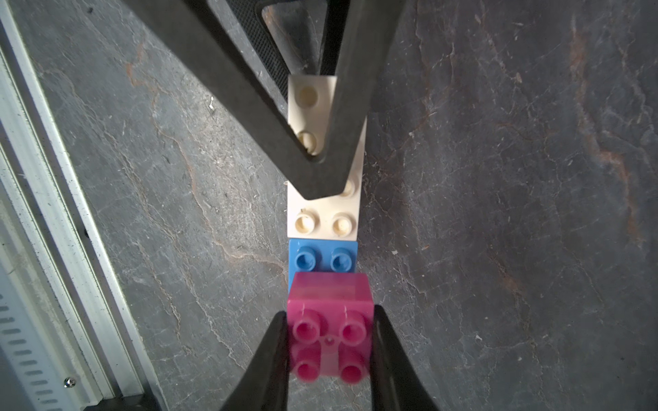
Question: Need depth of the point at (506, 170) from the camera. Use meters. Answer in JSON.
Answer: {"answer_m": 0.174}

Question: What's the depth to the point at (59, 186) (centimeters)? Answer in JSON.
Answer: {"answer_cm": 17.8}

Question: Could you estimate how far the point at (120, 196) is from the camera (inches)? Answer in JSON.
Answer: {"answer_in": 7.0}

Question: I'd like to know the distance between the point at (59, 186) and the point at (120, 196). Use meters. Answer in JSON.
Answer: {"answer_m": 0.047}

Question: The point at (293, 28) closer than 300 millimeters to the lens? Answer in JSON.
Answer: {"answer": true}

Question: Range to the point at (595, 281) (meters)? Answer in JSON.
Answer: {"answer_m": 0.195}

